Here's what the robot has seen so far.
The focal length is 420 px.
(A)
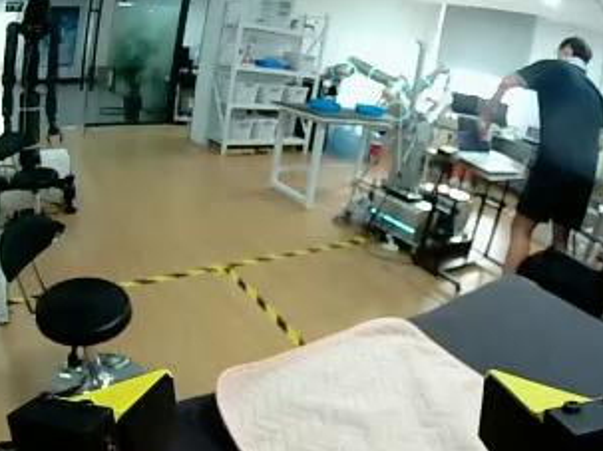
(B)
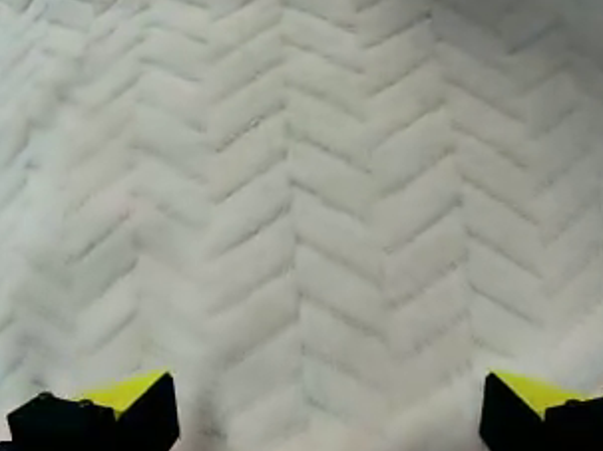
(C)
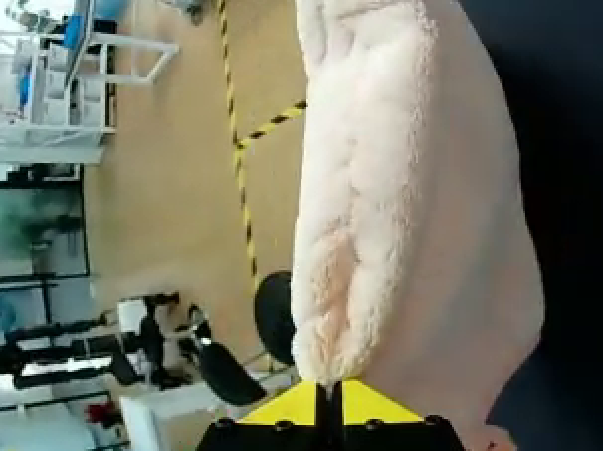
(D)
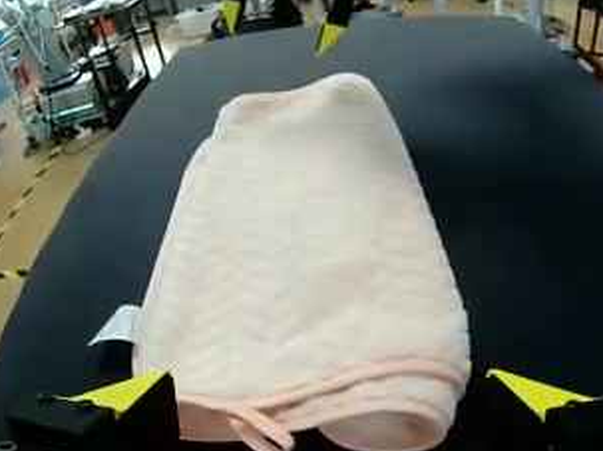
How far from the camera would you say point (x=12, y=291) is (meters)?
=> Around 1.41m
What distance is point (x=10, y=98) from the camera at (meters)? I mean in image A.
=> Around 2.12m
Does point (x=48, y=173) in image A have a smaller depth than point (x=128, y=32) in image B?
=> No
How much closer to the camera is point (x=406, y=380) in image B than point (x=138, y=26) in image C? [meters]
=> 3.15m
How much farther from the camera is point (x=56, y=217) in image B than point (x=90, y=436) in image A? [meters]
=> 0.06m
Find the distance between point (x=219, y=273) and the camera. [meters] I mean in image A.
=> Around 2.09m
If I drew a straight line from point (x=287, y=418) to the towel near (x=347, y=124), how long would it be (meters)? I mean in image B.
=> Around 0.09m
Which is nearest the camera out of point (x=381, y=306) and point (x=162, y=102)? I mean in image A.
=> Point (x=381, y=306)
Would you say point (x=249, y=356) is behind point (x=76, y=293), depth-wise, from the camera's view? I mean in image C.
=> No
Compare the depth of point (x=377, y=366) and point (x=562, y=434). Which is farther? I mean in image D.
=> Point (x=377, y=366)
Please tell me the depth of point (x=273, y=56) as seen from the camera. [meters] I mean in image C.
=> Around 1.87m
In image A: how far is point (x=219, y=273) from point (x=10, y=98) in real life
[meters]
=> Around 1.77m
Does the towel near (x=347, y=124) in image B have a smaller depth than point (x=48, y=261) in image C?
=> Yes
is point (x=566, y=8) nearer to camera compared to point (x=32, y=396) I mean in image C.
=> Yes
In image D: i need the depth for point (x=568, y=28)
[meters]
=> Around 2.41m
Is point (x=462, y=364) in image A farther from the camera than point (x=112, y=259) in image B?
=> Yes
